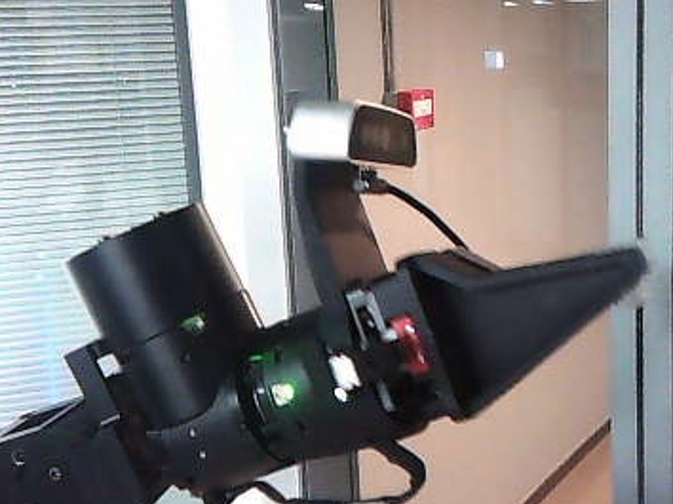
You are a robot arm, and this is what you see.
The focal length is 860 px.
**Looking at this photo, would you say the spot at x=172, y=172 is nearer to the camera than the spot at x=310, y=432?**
no

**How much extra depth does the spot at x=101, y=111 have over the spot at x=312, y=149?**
1515 millimetres

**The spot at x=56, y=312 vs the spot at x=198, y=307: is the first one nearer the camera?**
no

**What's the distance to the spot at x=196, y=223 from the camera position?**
363 millimetres

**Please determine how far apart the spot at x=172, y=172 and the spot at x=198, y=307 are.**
1590 millimetres

